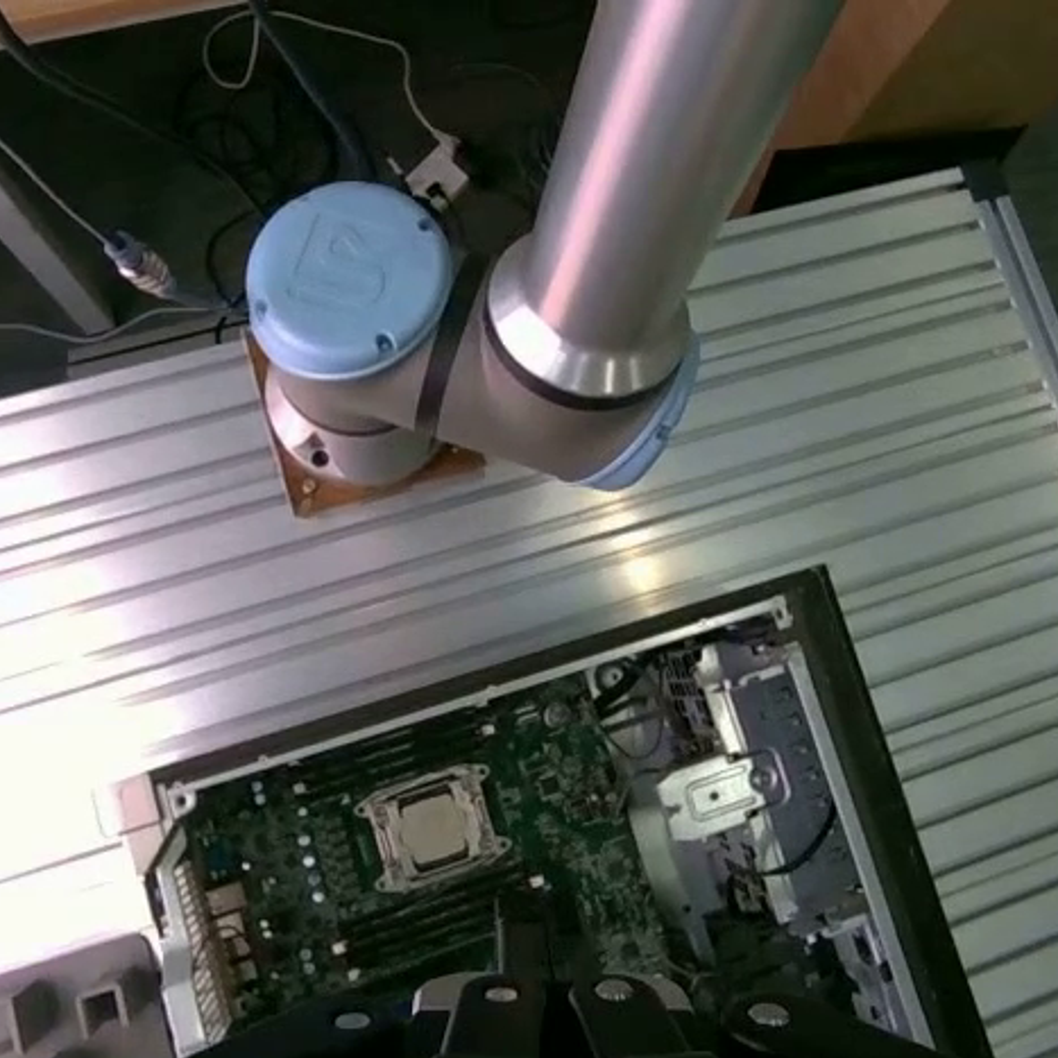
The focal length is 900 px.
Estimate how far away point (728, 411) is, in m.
0.763
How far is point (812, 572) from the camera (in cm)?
56.6
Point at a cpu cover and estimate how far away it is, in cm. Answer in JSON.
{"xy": [384, 812], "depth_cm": 65.5}
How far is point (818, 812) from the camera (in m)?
0.604
